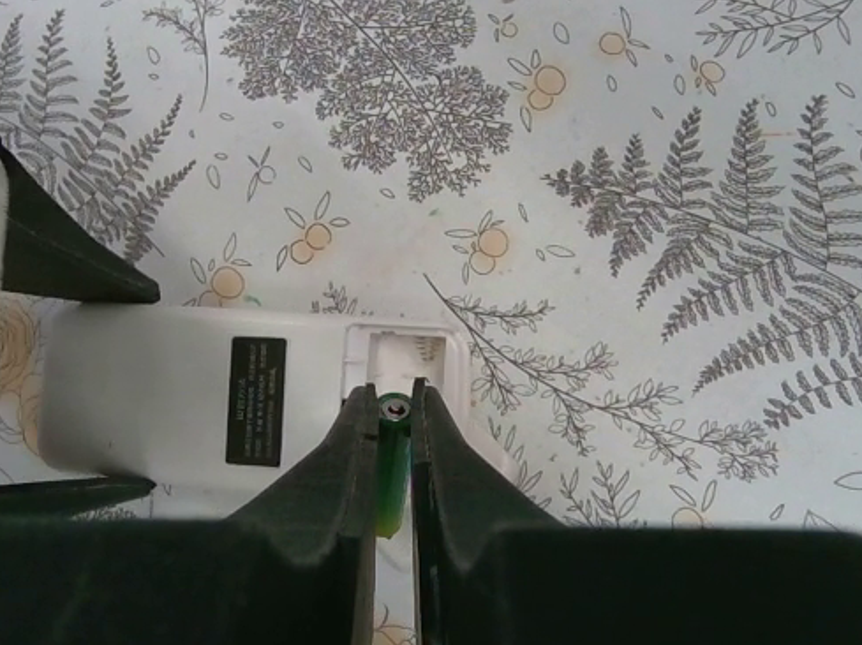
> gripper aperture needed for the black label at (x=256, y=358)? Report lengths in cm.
Maybe 1.6 centimeters.
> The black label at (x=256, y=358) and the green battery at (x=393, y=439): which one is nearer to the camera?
The green battery, by the look of it.
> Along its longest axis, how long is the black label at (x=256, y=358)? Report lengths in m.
Roughly 0.036 meters.
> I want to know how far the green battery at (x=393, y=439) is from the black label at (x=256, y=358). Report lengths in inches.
3.3 inches or so.
